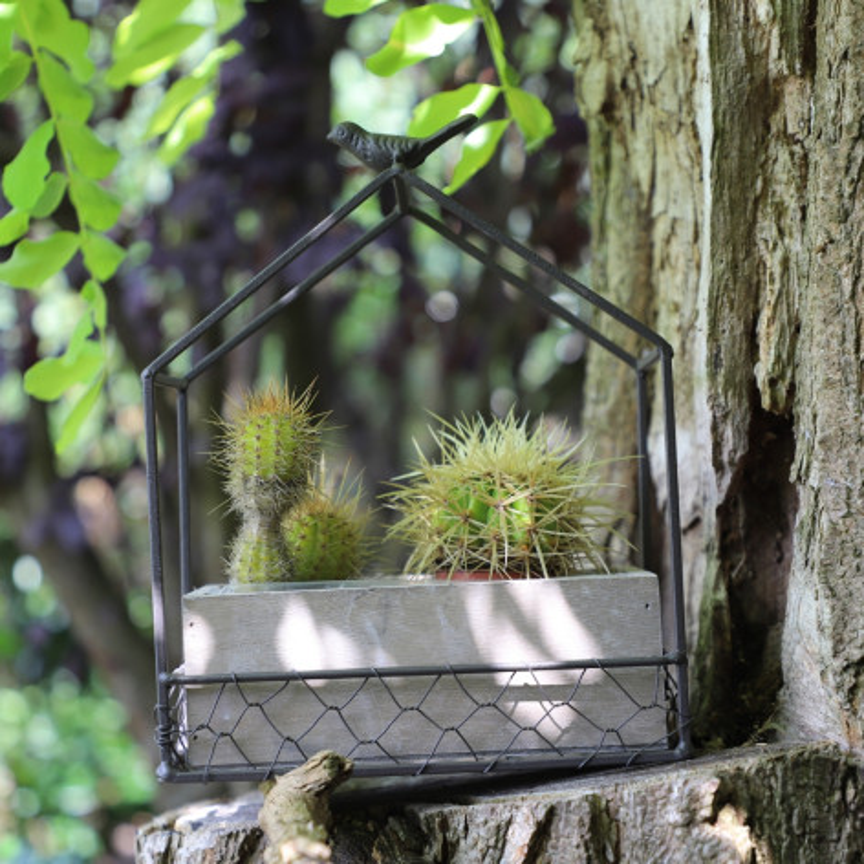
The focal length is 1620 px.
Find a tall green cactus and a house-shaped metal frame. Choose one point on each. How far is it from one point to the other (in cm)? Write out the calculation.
Tall green cactus: pixel (266, 476), depth ≈ 72.3 cm
House-shaped metal frame: pixel (555, 308), depth ≈ 75.9 cm
Gap in the image plane ≈ 15.3 cm
Depth gap = 75.9 - 72.3 = 3.6 cm
Distance = √(gap in the image plane² + depth gap²) = √(15.3² + 3.6²) = 15.7 cm
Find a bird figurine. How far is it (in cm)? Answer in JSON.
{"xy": [394, 145], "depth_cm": 69.7}
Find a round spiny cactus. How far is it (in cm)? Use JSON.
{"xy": [502, 504], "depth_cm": 70.5}
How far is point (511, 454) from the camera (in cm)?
71.9
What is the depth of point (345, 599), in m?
0.69
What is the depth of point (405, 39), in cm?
78.1
